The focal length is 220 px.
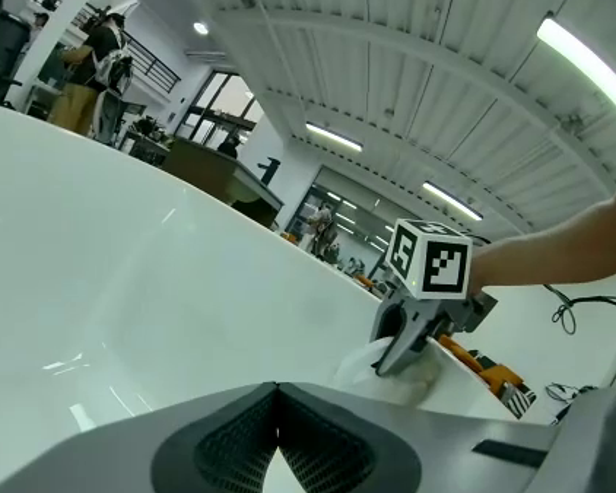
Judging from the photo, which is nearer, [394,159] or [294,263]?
[294,263]

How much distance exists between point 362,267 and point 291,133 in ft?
12.276

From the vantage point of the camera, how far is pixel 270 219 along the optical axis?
155.1 centimetres

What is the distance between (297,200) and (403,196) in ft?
8.232

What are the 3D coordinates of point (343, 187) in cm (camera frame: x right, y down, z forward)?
(87.5, -143.3, 536.9)

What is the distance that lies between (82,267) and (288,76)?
159.49 inches

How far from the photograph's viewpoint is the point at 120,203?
0.334 meters

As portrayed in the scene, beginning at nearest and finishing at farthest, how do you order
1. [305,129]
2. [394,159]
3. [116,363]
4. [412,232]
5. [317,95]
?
[412,232], [116,363], [317,95], [394,159], [305,129]

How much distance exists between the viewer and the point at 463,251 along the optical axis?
0.703 ft

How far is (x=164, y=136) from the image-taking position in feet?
7.491

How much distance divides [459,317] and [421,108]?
320.5cm

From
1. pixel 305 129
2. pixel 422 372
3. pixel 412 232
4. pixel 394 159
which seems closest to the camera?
pixel 412 232

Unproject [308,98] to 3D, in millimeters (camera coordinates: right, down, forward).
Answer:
(82, -2602, 3590)

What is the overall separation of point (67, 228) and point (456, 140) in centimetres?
369.6

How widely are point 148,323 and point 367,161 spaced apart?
5120mm

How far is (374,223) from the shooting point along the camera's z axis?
527.6 centimetres

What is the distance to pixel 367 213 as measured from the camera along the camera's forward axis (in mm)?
5294

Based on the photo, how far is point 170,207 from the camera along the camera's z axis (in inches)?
17.43

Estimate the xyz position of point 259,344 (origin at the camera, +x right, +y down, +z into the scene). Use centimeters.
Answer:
(-9.1, 19.0, 39.0)

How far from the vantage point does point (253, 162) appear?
5.301 m

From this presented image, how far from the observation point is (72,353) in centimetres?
25.5

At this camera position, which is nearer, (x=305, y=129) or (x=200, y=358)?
(x=200, y=358)
